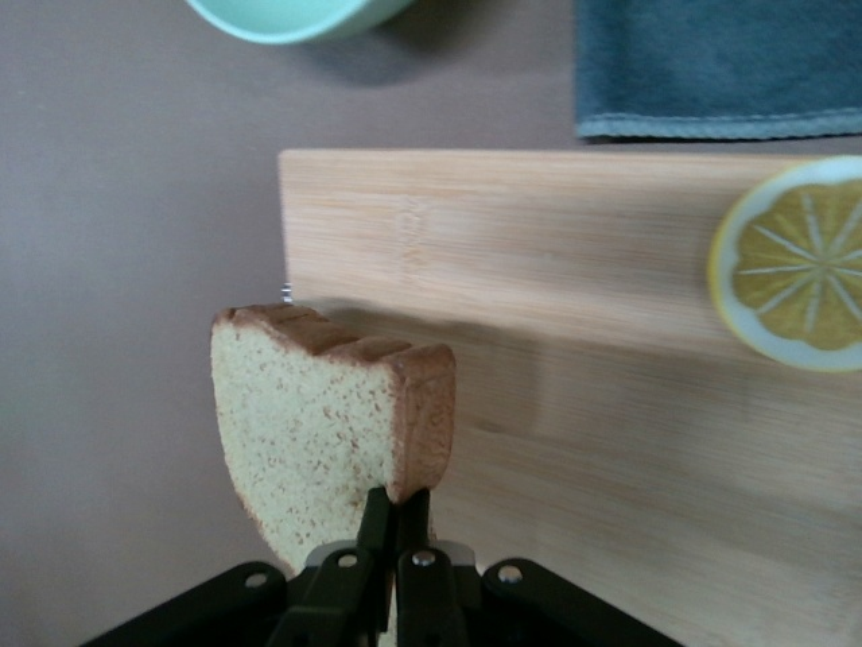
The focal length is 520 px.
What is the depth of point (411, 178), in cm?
20.1
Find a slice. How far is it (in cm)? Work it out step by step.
Pixel: (785, 259)
Endpoints: (785, 173), (785, 361)
Apparent size = 361 - 173 = 188 px
True size ≈ 5.4 cm
Depth = focal length · true size / apparent size = 520 · 5.4 / 188 = 14.9 cm
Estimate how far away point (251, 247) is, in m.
0.269
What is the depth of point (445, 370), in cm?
15.3
